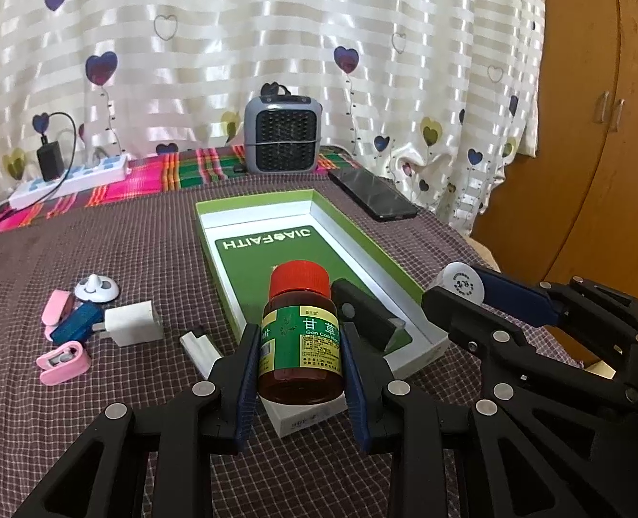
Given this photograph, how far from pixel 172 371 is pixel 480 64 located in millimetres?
902

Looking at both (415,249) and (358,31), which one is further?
(358,31)

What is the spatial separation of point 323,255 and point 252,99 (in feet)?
0.846

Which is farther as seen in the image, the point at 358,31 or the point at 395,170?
the point at 395,170

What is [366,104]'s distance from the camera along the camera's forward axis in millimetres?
596

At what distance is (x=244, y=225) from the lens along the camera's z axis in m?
0.324

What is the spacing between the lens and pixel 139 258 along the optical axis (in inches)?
10.50

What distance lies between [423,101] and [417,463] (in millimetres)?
758

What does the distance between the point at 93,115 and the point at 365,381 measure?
60.1cm

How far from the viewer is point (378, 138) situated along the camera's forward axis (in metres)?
0.667

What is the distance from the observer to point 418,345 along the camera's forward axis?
225 mm

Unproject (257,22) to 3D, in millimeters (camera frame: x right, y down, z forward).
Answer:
(-102, -430, 401)

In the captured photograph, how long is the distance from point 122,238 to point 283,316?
285 mm

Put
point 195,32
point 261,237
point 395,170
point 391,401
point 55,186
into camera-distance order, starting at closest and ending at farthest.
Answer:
1. point 391,401
2. point 261,237
3. point 55,186
4. point 195,32
5. point 395,170

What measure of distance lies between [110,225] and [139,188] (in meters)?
0.110

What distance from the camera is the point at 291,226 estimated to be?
13.33 inches

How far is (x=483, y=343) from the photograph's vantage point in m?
0.096

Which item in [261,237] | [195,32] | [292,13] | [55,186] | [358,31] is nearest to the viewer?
[261,237]

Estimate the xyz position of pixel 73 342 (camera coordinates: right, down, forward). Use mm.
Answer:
(-182, 64, 157)

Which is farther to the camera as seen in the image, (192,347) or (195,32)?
(195,32)

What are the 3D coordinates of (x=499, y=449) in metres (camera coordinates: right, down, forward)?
(0.046, 0.047, 0.052)

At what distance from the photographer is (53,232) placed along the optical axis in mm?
275

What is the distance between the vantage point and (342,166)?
53.1 centimetres
